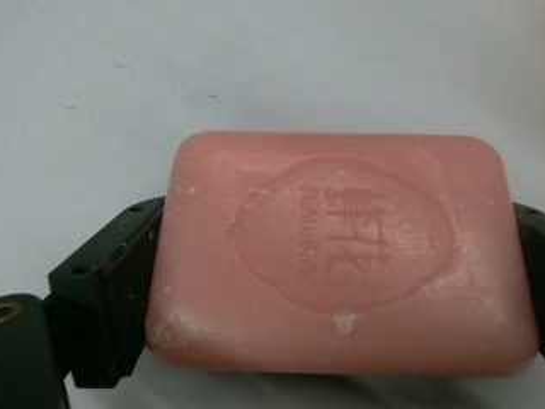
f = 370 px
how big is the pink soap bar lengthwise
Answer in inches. approximately 2.8 inches
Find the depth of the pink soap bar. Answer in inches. approximately 2.7 inches
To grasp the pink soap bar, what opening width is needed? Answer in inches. approximately 1.8 inches
